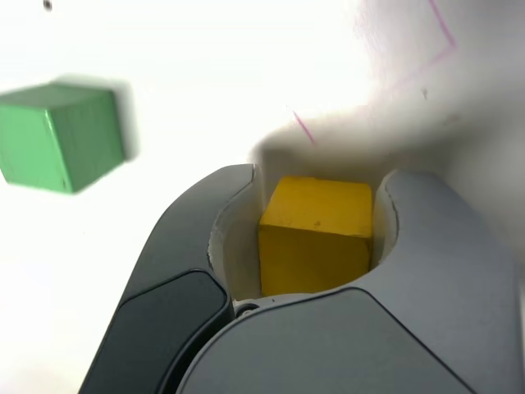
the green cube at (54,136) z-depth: 13.2 centimetres
